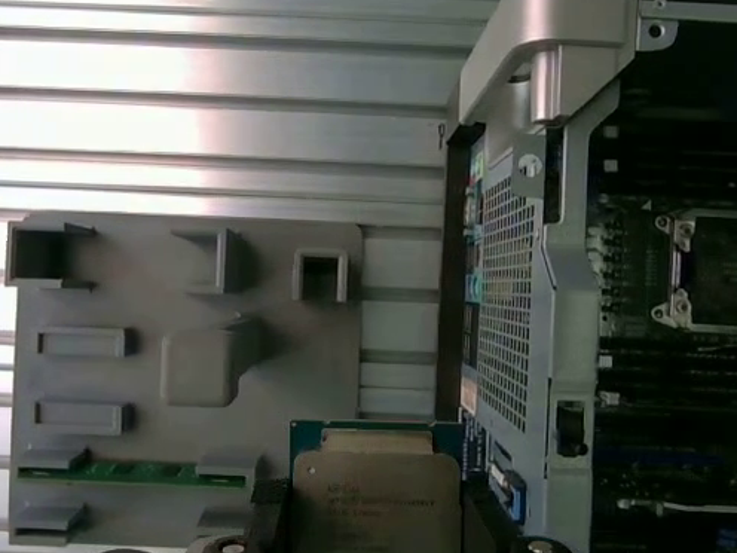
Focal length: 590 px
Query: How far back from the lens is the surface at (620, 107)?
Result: 13.8 inches.
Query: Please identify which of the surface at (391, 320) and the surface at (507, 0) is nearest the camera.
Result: The surface at (507, 0).
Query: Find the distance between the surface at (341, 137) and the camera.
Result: 15.0 inches.
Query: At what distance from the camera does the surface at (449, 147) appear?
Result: 14.4 inches.
